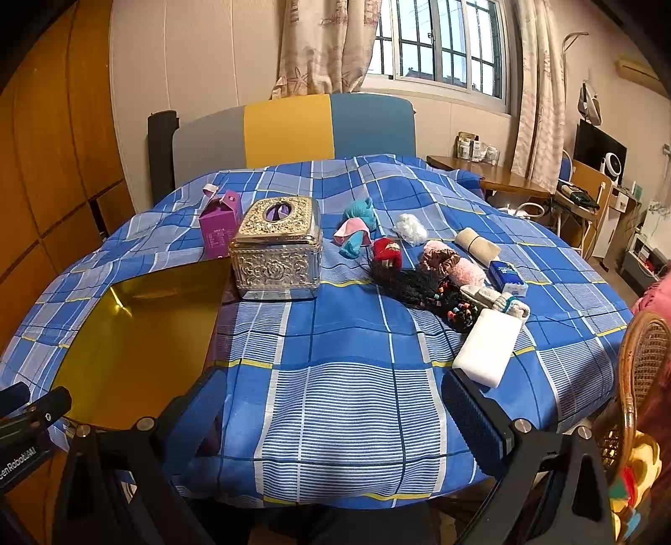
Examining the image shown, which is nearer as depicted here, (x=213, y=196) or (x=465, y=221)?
(x=213, y=196)

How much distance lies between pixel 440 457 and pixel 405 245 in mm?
391

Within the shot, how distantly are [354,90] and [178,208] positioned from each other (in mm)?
943

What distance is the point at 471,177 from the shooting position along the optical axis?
2.923 ft

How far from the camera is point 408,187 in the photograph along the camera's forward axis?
66.4 cm

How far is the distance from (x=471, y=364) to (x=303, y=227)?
0.837ft

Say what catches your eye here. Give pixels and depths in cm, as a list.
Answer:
- purple carton (220, 228): 36.0 cm
- beige roll (476, 245): 44.8 cm
- pink scrunchie (465, 271): 36.6 cm
- tissue pack (507, 277): 36.3 cm
- white fluffy ball (411, 228): 47.3 cm
- ornate silver tissue box (276, 255): 31.7 cm

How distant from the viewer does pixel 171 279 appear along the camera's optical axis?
1.223 ft

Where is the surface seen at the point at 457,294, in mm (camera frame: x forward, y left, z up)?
(319, -166, -2)

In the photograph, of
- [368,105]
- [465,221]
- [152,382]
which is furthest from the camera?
[368,105]

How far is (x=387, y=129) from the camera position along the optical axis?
0.953m

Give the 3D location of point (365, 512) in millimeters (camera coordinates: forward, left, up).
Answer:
(185, -32, -217)

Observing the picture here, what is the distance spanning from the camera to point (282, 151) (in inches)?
37.46

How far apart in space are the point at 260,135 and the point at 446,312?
40.17 inches

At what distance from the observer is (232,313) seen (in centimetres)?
31.3

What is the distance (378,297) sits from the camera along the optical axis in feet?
1.188

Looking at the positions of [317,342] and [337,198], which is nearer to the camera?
[317,342]

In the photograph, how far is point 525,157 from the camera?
112.8cm
